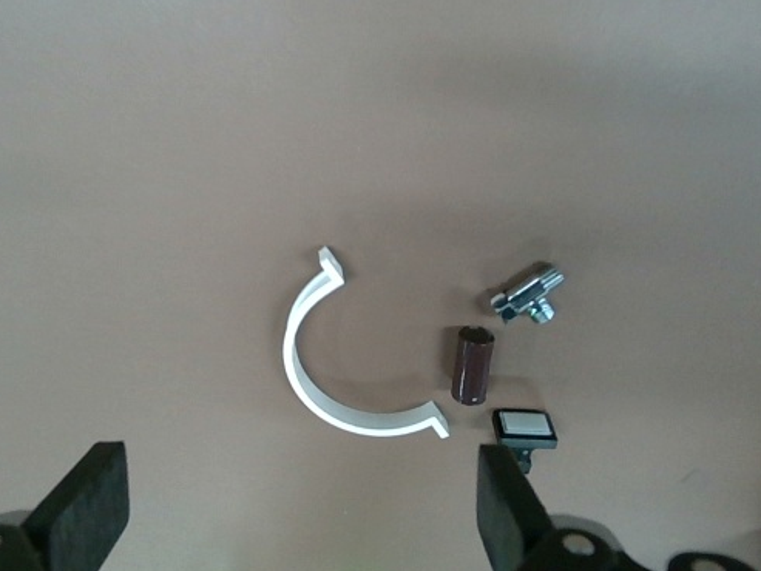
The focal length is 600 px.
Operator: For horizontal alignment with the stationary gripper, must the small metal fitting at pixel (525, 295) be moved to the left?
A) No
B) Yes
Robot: B
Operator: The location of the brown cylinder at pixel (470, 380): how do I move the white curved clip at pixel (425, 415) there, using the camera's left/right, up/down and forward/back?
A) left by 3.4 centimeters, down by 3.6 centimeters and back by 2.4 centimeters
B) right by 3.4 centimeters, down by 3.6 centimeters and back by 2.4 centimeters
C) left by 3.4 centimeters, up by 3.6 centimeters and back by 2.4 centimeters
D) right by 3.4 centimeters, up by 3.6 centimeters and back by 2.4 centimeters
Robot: D
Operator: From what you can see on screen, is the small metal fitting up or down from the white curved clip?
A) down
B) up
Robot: B
